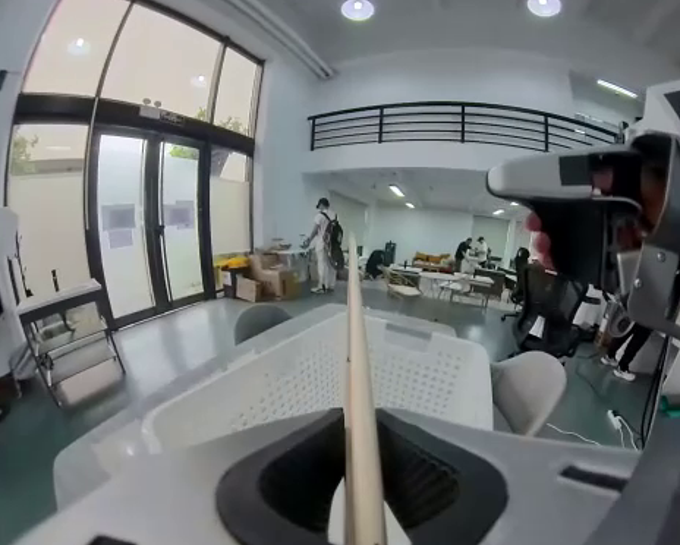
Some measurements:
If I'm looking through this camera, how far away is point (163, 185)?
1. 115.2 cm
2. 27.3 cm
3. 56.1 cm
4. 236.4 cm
4. 236.4 cm

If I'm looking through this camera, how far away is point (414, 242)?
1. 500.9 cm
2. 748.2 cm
2. 748.2 cm

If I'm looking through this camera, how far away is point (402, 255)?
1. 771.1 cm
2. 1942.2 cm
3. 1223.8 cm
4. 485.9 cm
1. 771.1 cm

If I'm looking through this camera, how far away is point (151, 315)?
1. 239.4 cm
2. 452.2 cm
1. 239.4 cm

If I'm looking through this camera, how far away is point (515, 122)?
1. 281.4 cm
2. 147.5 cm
1. 281.4 cm

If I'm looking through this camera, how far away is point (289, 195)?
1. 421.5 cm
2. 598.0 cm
1. 421.5 cm

